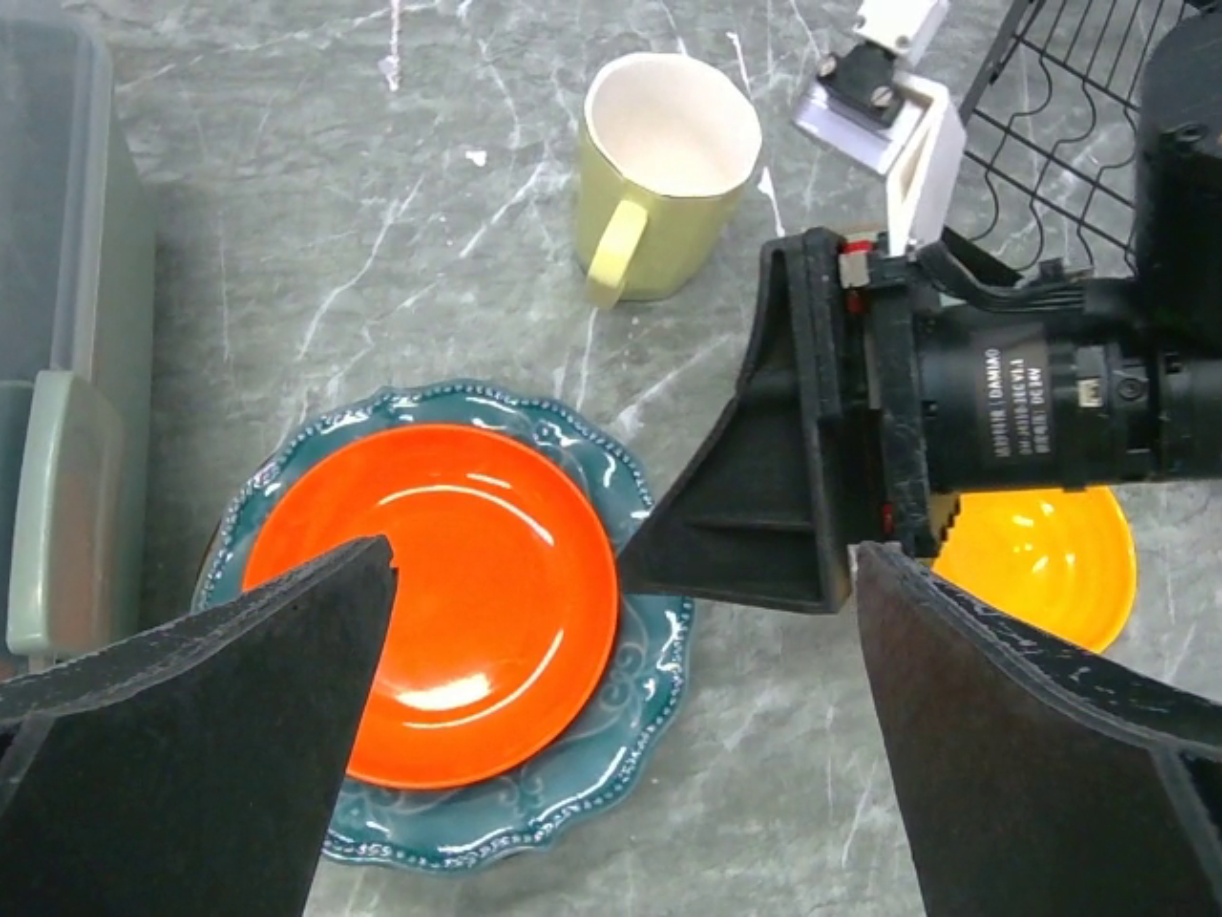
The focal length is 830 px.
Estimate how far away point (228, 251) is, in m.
0.429
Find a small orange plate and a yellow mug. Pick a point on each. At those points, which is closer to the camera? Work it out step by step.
Small orange plate: pixel (501, 635), depth ≈ 35.2 cm
Yellow mug: pixel (669, 115), depth ≈ 39.6 cm
Comparison: 35.2 < 39.6
Answer: small orange plate
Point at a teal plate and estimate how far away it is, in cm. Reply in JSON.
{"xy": [438, 831], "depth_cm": 31.8}
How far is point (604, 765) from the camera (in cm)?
33.8
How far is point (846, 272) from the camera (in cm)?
21.4
